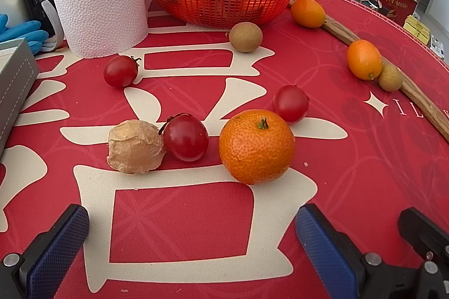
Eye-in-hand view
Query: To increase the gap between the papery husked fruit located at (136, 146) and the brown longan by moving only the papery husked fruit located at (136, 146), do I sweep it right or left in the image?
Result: left
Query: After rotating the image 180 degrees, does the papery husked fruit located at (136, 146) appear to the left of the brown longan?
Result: no
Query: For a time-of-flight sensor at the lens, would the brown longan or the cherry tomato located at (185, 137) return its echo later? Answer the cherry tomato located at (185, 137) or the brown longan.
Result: the brown longan
